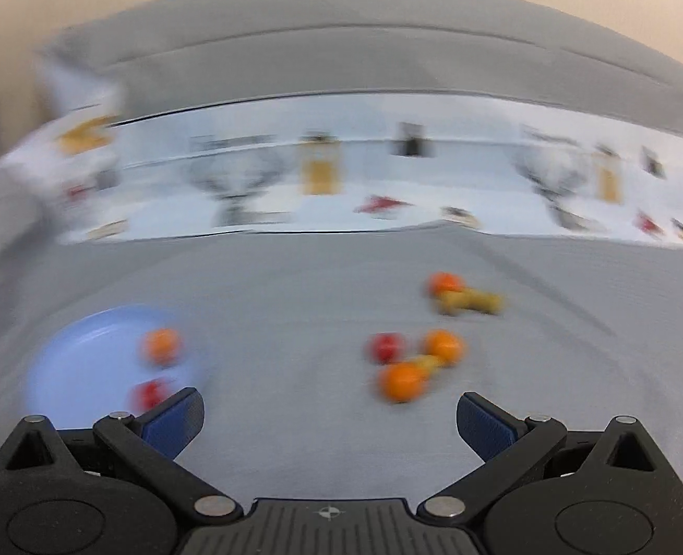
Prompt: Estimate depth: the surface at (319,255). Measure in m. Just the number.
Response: 0.542

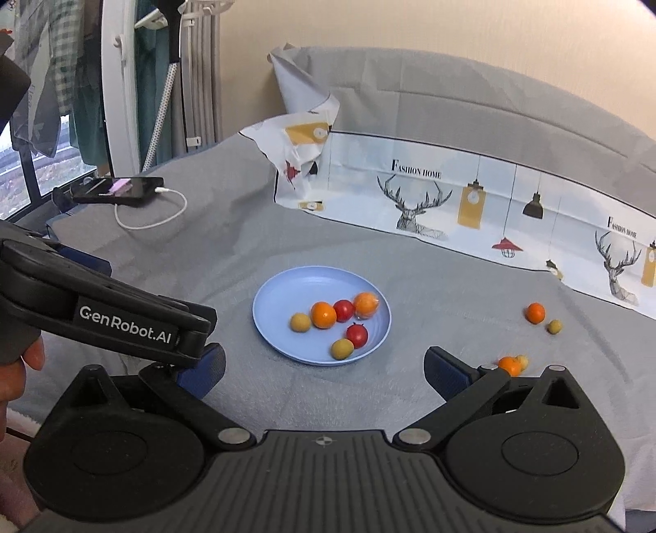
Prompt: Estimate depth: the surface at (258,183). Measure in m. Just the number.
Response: 0.597

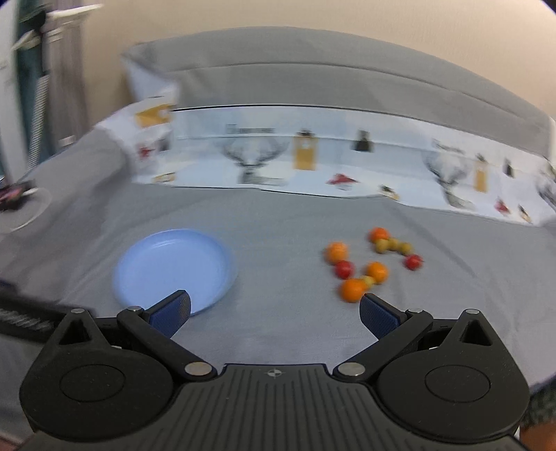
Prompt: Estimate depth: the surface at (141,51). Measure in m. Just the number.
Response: 0.595

